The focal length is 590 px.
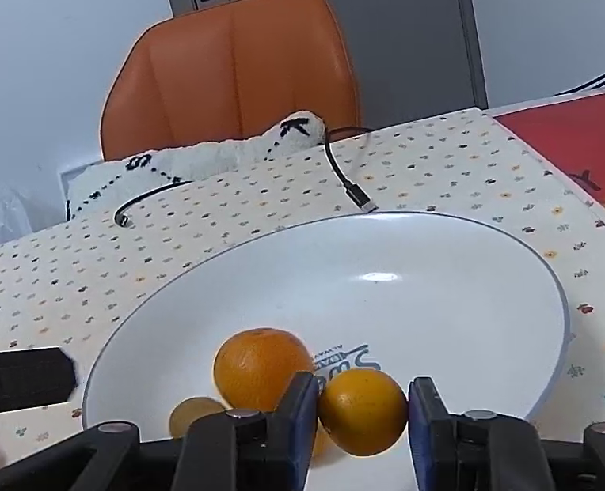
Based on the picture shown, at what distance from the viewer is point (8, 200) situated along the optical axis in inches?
63.97

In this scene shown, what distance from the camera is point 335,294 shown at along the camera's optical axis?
314 mm

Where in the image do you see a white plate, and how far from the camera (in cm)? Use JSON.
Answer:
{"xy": [469, 279], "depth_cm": 27.5}

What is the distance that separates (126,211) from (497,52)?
137.8 cm

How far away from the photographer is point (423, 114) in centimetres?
183.8

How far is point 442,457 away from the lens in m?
0.093

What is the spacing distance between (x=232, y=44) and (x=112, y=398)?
2.756 ft

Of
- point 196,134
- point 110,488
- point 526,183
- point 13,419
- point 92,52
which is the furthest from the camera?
point 92,52

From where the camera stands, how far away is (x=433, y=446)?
9.5 centimetres

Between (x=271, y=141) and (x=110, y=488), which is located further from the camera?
(x=271, y=141)

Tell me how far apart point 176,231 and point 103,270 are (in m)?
0.070

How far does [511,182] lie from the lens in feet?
1.339

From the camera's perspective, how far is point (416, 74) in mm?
1780

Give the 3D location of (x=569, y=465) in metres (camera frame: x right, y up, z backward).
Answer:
(0.041, -0.035, -0.081)

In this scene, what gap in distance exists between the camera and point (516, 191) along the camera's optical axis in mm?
392

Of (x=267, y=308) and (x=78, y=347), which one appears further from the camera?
(x=78, y=347)

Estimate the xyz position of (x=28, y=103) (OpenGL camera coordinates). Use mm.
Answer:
(-870, 439, -1688)

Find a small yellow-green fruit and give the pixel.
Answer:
(192, 415)

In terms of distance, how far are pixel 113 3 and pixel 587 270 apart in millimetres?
1670
